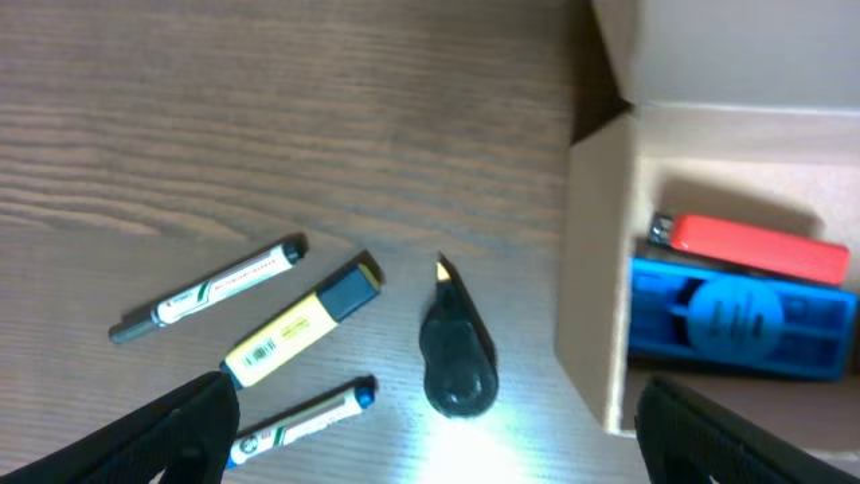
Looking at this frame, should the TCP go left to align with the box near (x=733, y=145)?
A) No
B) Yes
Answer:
A)
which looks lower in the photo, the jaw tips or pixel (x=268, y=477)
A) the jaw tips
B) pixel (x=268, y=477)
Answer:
B)
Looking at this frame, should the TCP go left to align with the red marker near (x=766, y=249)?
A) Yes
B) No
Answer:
B)
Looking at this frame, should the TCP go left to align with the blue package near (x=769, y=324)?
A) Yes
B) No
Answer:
B)
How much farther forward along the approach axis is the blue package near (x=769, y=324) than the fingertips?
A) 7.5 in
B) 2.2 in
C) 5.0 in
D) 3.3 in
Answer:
C)
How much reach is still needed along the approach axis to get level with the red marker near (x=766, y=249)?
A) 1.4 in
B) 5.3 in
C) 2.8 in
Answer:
B)
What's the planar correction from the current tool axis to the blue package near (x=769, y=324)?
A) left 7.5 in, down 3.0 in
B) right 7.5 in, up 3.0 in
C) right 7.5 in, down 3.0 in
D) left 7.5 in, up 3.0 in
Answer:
C)
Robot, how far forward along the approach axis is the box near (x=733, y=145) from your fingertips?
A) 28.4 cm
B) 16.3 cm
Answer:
B)
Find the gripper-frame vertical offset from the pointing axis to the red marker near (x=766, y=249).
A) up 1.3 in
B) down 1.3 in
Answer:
B)
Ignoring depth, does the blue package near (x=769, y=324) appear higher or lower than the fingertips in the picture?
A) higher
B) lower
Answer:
A)
